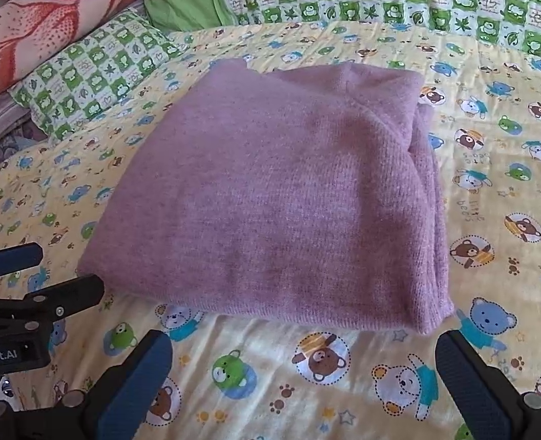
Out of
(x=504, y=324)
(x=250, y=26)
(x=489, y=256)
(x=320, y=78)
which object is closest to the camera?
(x=504, y=324)

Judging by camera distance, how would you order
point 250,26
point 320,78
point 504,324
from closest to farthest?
point 504,324 < point 320,78 < point 250,26

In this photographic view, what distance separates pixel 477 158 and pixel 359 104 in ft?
0.411

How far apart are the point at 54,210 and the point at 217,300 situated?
299 mm

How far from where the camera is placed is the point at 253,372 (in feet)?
0.496

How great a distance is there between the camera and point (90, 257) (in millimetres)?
186

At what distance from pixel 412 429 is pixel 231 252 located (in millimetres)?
122

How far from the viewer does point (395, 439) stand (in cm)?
10.5

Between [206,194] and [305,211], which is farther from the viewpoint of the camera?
[206,194]

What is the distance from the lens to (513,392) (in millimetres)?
55

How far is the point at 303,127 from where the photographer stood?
7.80 inches

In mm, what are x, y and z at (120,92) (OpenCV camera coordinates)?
(-296, -250, 529)

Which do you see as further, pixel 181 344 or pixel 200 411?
pixel 181 344

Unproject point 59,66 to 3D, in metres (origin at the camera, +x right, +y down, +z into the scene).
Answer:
(-0.419, -0.304, 0.461)

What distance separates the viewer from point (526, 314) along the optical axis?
120mm

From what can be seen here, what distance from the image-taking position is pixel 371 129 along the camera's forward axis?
16.9cm

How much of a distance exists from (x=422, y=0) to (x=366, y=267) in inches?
18.26

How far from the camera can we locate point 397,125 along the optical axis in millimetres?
178

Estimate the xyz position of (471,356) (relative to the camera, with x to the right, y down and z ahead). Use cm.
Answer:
(6.0, 4.0, 7.4)

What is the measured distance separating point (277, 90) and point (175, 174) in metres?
0.121

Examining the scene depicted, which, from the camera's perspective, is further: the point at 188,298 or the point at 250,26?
the point at 250,26

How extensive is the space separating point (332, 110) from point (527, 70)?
32.6 centimetres

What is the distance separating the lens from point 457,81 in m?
0.295
